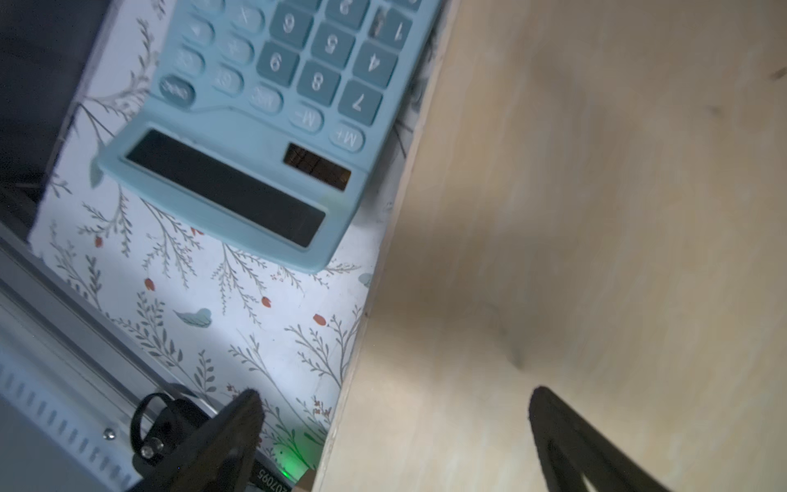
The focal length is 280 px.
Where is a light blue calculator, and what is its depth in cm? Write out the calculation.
Location: (250, 146)
Edges: (163, 49), (384, 142)
Apparent size = sqrt((384 - 163)**2 + (142 - 49)**2) = 240 px
Actual size ~ 11.6 cm
Distance = focal length * actual size / apparent size = 280 * 11.6 / 240 = 13.5 cm
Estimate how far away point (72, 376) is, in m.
0.21
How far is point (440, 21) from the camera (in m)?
0.14
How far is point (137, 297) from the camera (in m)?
0.19
